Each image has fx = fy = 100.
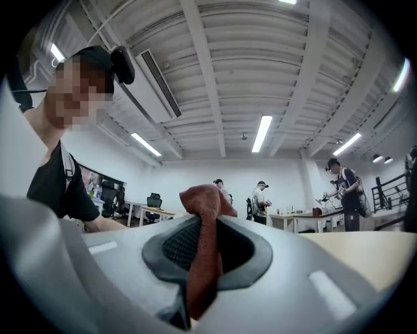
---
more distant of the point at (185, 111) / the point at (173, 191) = point at (173, 191)
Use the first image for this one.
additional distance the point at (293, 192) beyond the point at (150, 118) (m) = 0.46
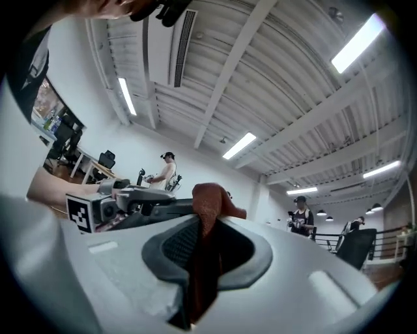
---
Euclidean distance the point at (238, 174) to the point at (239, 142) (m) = 2.04
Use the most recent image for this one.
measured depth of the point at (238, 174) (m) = 3.88
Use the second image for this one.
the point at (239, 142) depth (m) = 2.08
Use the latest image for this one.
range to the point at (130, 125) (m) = 3.11
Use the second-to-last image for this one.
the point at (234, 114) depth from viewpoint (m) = 2.22
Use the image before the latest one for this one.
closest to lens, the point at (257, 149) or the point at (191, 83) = point at (191, 83)
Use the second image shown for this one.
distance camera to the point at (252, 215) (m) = 3.38
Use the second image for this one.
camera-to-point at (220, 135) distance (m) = 2.97
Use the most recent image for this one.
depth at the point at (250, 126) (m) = 2.28
